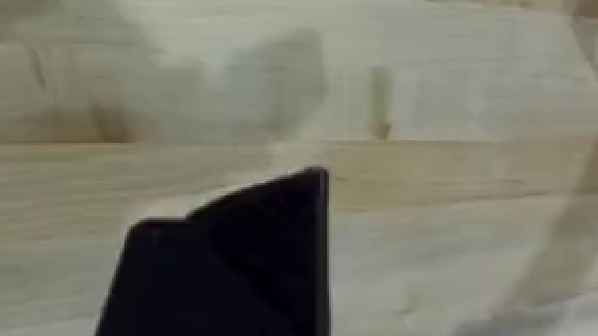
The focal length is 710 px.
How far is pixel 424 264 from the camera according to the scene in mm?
494

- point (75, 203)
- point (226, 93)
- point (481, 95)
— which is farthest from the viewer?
point (481, 95)

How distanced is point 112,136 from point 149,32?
0.06 metres

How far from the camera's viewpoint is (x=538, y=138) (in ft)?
1.72

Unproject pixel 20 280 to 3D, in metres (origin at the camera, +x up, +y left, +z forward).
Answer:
(-0.054, 0.136, 0.357)

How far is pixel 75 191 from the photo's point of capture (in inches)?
14.18

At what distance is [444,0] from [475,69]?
0.181 ft

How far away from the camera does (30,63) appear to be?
0.34m

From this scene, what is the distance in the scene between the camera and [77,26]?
343 mm

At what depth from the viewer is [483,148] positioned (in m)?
0.50

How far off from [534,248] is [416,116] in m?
0.17

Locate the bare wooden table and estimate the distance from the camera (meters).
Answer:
(200, 8), 0.372 meters

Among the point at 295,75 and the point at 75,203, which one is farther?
the point at 295,75

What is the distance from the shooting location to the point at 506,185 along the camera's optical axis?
518 mm

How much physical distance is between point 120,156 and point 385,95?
0.17 metres

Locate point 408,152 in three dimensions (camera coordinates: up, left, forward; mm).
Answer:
(10, -72, 464)

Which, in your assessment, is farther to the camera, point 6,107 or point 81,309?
point 81,309

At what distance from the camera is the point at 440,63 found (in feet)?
1.51
